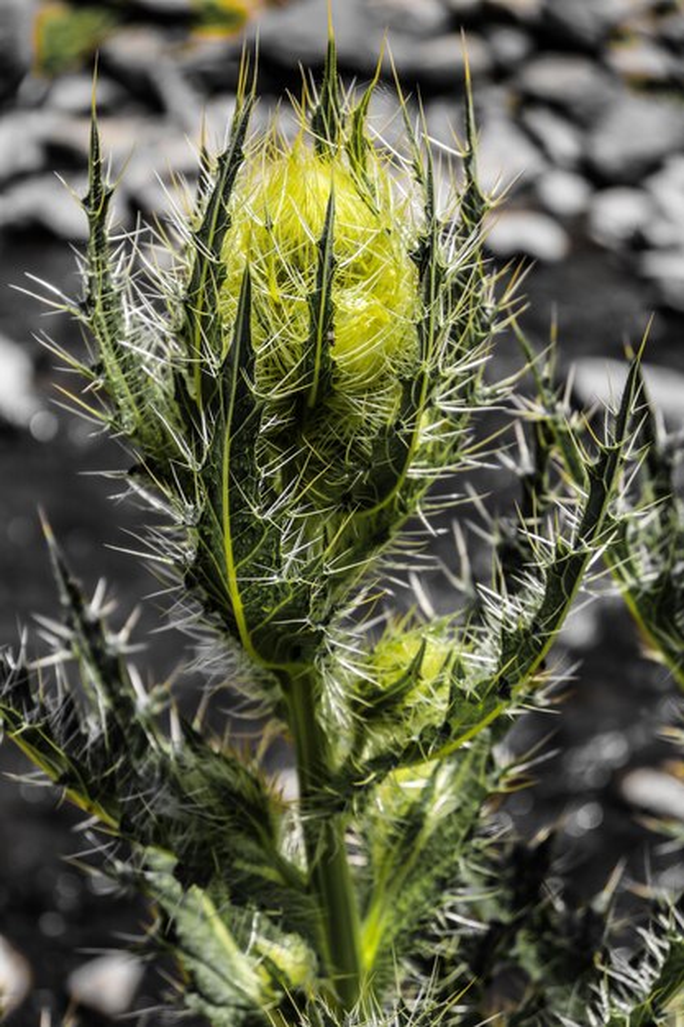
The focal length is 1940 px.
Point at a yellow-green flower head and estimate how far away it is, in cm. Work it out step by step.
Position in the image: (294, 264)
Edges: (271, 140), (363, 392)
Size in the image = √((363 − 271)² + (392 − 140)²) = 268 px
True size ≈ 5.7 cm
Depth = focal length × true size ÷ size in the image = 1940 × 5.7 ÷ 268 = 41.3 cm
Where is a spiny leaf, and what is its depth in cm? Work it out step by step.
Position in the image: (210, 256)
Edges: (197, 404), (246, 95)
Size in the image = √((246 − 197)² + (404 − 95)²) = 313 px
True size ≈ 6.3 cm
Depth = focal length × true size ÷ size in the image = 1940 × 6.3 ÷ 313 = 39.0 cm
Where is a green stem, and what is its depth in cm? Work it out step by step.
Position in the image: (327, 845)
Edges: (300, 671), (350, 1006)
Size in the image = √((350 − 300)² + (1006 − 671)²) = 339 px
True size ≈ 8.3 cm
Depth = focal length × true size ÷ size in the image = 1940 × 8.3 ÷ 339 = 47.5 cm
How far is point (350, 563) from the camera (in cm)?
43.7
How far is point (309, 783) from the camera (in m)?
0.463
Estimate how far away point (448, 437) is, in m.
0.438
